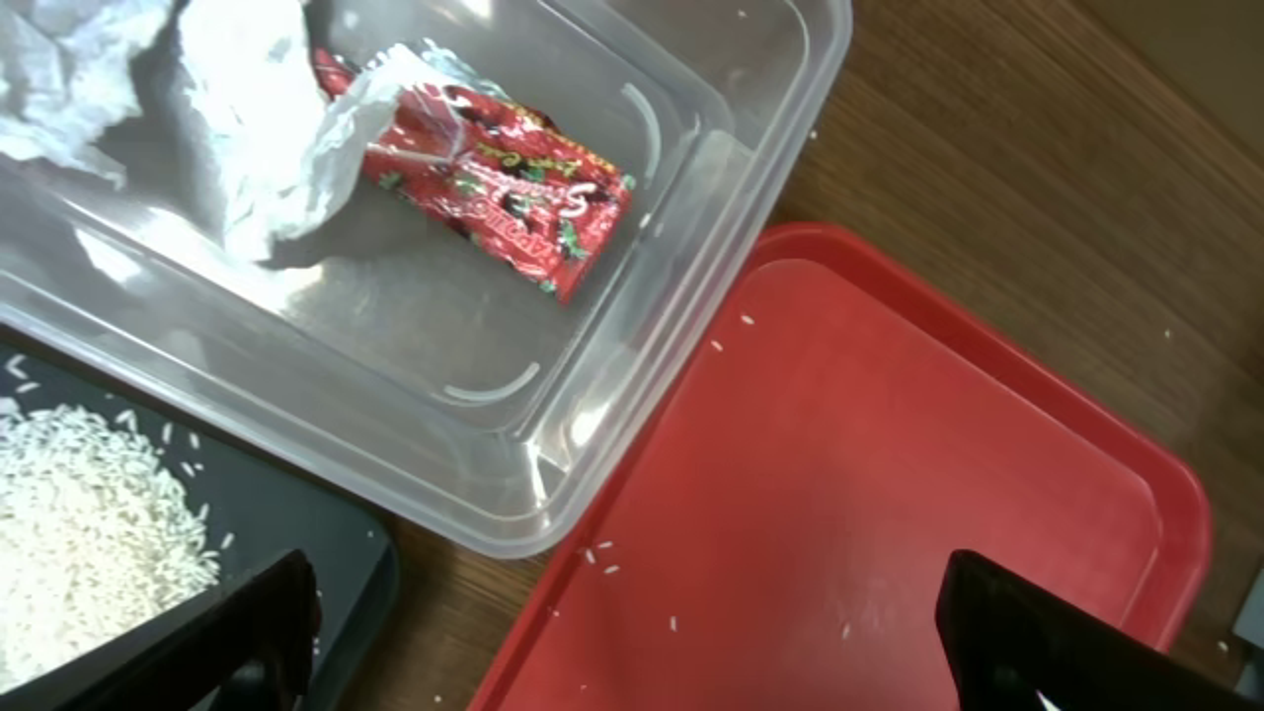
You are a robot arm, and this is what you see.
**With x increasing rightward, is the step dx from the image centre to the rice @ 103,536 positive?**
no

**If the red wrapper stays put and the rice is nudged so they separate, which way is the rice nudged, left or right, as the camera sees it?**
left

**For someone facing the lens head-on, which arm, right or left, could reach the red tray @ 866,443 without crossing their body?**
left

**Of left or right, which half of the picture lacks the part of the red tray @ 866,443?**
left

